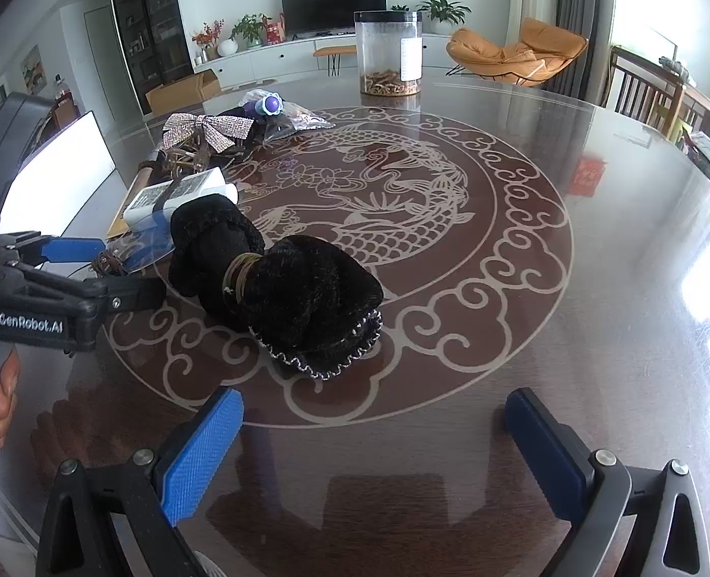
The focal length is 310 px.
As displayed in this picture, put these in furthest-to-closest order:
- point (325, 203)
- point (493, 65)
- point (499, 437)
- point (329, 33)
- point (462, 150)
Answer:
1. point (329, 33)
2. point (493, 65)
3. point (462, 150)
4. point (325, 203)
5. point (499, 437)

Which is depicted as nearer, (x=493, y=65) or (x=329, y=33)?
(x=493, y=65)

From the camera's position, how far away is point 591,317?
0.13 meters

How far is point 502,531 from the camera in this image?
0.253ft

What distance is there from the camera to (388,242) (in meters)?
0.17

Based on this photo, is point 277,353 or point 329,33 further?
point 329,33

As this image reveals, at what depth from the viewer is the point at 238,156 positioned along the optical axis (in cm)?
25.0

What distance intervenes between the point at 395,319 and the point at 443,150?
0.557 feet

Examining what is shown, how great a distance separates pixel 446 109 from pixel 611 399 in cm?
32.8

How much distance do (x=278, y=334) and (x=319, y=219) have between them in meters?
0.10

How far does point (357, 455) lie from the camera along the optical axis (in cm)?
10.3

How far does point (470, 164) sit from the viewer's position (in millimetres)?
220

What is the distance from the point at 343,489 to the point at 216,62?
330.1 centimetres

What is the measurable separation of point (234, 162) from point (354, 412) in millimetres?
239

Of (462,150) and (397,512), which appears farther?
(462,150)

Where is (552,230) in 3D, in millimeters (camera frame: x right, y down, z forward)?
(125, -38, 168)

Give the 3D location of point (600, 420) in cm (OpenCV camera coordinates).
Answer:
(10.6, 5.7, 9.5)

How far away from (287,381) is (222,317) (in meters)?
0.04

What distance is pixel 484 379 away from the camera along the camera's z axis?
0.381 feet

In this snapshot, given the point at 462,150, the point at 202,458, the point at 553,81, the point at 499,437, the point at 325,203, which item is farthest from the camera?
the point at 553,81

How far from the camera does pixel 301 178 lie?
0.725 feet

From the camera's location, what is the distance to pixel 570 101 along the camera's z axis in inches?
14.54

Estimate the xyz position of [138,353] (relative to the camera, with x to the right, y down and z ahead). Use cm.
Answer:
(-11.7, 3.4, 13.7)
